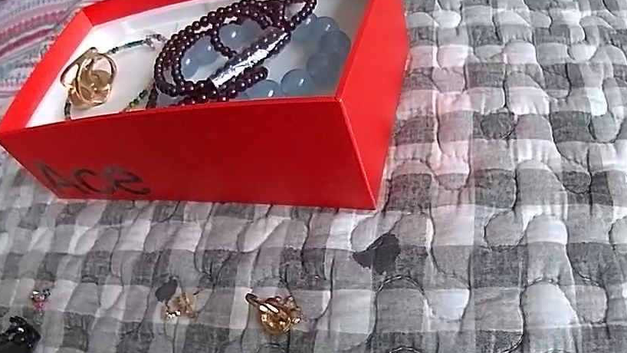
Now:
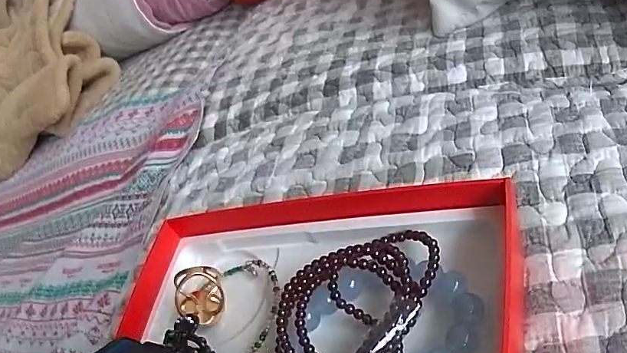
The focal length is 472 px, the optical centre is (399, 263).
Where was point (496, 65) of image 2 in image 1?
out of view
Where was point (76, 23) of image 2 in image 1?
out of view
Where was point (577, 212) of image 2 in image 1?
[470, 19]
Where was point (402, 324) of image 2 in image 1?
[267, 48]
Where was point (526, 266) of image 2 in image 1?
[410, 54]
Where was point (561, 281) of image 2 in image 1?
[443, 67]
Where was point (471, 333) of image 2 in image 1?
[332, 59]
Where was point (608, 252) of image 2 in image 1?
[495, 51]
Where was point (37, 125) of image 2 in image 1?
out of view
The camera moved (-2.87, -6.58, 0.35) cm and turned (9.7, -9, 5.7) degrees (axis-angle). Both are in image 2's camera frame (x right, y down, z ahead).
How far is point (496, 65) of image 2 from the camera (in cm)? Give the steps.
Same point in image 1: out of view, so can't triangulate
Estimated depth ≈ 33.9 cm
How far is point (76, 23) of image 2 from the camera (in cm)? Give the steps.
Same point in image 1: out of view, so can't triangulate
Estimated depth ≈ 65.2 cm
